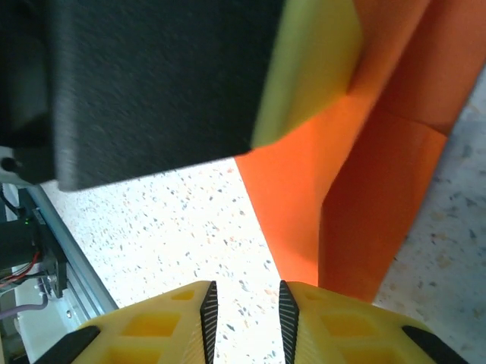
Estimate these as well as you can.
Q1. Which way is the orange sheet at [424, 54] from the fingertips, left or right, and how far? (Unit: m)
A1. Estimate: 0.045 m right.

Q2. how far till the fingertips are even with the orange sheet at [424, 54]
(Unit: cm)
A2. Looks like 1.4 cm.

